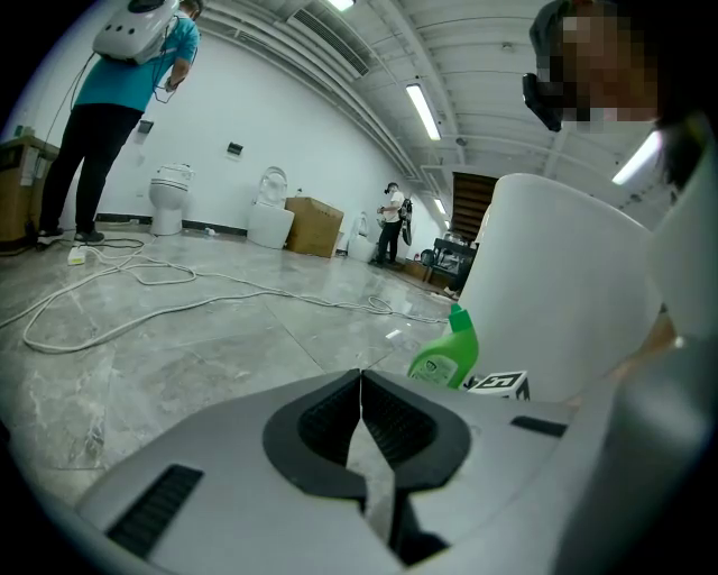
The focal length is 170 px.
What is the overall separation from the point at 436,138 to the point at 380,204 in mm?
2015

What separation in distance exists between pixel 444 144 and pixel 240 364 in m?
4.568

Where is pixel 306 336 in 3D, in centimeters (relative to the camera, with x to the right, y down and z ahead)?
(-14.7, 14.2, 46.3)

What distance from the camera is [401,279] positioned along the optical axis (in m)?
2.509

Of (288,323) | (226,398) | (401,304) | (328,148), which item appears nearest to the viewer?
(226,398)

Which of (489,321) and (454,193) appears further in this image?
(454,193)

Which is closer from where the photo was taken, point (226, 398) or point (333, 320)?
point (226, 398)

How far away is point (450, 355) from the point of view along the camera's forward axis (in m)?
0.227

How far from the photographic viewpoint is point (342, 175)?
9.482 feet

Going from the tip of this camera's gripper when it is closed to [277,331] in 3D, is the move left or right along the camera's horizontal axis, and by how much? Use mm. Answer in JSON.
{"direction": "left", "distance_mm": 232}

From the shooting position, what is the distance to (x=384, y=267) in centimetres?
344.7

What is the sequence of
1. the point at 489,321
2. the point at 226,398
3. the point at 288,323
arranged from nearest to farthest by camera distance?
the point at 226,398 → the point at 489,321 → the point at 288,323

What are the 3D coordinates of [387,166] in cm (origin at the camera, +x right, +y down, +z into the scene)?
(73.0, -299.2, 367.3)

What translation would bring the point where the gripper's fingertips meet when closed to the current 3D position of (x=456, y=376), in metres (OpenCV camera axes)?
(0.141, 0.084, 0.110)

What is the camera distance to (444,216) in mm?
6183

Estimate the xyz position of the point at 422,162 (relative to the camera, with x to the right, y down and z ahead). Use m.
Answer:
(1.665, -3.241, 3.669)

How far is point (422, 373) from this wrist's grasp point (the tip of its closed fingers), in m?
0.201

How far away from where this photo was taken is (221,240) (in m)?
1.369

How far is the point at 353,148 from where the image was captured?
109.81 inches

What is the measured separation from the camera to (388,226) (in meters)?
3.016

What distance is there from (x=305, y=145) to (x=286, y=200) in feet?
3.471

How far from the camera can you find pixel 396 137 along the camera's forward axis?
304.1cm

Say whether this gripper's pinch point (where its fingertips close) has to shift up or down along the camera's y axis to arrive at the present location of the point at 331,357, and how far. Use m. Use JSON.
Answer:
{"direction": "down", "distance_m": 0.127}

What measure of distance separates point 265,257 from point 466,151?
431.2 centimetres

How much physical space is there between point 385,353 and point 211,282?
0.711m

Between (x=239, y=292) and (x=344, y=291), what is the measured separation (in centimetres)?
57.8

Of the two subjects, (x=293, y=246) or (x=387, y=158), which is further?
(x=387, y=158)
